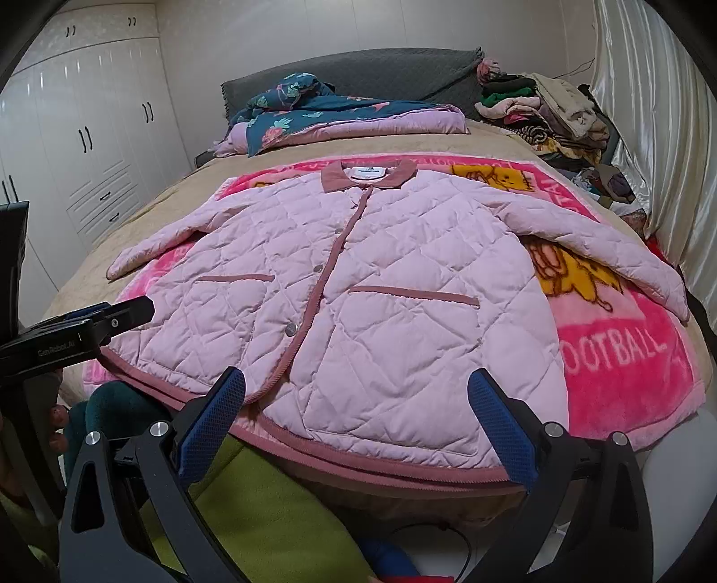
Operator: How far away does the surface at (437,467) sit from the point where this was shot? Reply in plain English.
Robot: Close to 18.4 centimetres.
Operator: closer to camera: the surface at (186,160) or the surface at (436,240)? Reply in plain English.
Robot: The nearer one is the surface at (436,240).
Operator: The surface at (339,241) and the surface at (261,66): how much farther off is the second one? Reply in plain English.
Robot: That's about 127.8 centimetres.
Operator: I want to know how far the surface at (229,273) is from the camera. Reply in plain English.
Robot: I'd say 38.7 centimetres.
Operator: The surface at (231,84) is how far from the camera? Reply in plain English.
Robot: About 169.6 centimetres.
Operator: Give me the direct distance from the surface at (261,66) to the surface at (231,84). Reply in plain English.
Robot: ~31.6 centimetres
